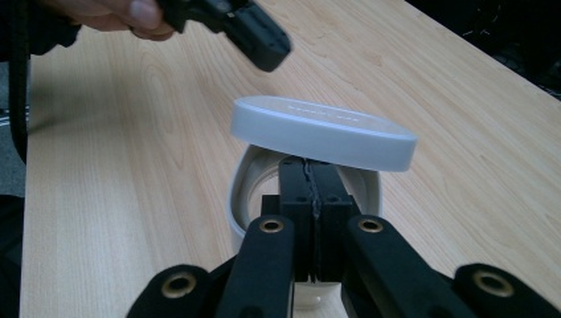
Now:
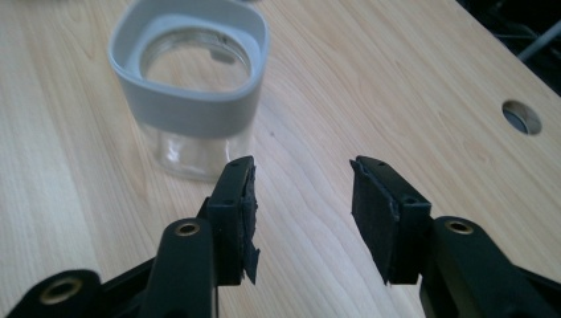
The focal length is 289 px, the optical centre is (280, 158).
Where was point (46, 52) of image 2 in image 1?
[143, 164]
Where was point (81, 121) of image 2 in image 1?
[170, 235]
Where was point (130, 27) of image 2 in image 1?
[241, 171]
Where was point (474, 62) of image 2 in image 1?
out of view
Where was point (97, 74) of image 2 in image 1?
[185, 184]
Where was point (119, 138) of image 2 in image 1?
[205, 254]
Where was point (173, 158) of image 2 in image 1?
hidden
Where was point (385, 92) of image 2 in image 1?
[475, 192]
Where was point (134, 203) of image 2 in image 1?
out of view
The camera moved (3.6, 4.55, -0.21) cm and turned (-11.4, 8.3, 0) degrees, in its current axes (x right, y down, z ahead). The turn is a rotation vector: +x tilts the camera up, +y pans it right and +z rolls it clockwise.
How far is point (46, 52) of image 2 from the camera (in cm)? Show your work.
Same point in image 1: (143, 164)
Lens distortion: small
Corrected for the turn = (143, 164) rotated by (11.4, -8.3, 0) degrees = (85, 104)
Disparity in y = 104 - 52 = 52 px
Pixels from centre = 104 - 158 = -54 px
Depth = (focal length * move down - pixels from centre * move ahead) / disparity = (289 * 4.55 - (-54) * (-0.21)) / 52 = (1314.95 - 11.34) / 52 = 1303.61 / 52 = 25.1 cm
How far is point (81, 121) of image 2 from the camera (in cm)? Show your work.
Same point in image 1: (170, 235)
Lens distortion: small
Corrected for the turn = (170, 235) rotated by (11.4, -8.3, 0) degrees = (124, 179)
Disparity in y = 179 - 121 = 58 px
Pixels from centre = 179 - 158 = 21 px
Depth = (focal length * move down - pixels from centre * move ahead) / disparity = (289 * 4.55 - 21 * (-0.21)) / 58 = (1314.95 - (-4.41)) / 58 = 1319.36 / 58 = 22.7 cm
